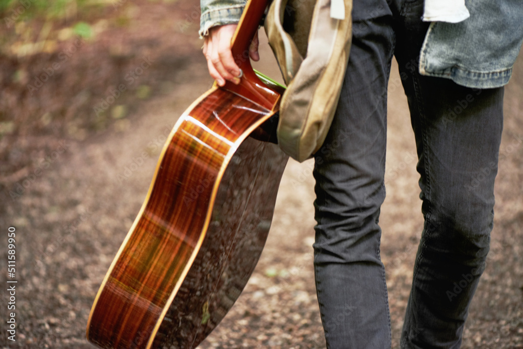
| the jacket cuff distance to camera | 1.43 m |
